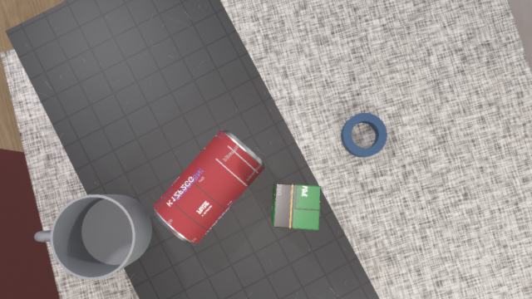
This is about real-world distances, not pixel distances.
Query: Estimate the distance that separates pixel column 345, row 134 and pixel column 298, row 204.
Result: 14.2 centimetres
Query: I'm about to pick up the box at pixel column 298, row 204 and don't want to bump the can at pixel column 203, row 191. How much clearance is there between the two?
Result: 2.0 centimetres
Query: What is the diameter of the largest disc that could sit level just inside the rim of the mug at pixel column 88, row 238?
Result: 8.1 centimetres
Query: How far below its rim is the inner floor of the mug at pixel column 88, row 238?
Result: 8.2 centimetres
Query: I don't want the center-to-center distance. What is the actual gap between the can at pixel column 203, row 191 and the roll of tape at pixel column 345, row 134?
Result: 9.8 centimetres
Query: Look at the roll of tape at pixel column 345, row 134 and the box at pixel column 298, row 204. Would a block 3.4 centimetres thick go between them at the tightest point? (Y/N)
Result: Y
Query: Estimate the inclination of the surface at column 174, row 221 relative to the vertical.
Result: 89 deg
